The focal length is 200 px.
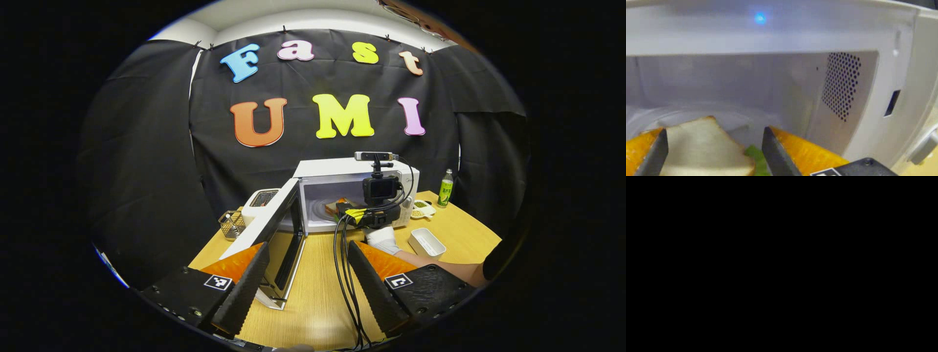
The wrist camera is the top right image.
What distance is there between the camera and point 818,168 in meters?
0.101

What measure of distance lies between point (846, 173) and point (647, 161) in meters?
0.108

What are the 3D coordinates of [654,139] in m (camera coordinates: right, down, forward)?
(-0.082, 0.045, 0.106)

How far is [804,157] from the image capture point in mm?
113

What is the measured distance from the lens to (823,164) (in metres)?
0.106

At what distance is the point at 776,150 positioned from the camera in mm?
125

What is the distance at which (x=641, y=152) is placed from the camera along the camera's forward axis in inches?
3.44

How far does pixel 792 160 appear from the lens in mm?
109

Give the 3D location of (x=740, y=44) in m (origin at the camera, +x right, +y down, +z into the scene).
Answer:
(-0.019, -0.022, 0.083)

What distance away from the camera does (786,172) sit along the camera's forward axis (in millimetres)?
105

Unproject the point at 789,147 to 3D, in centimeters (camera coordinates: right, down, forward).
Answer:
(0.8, 4.6, 12.7)

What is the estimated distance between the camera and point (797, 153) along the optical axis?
11.7cm

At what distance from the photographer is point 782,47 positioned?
90 mm
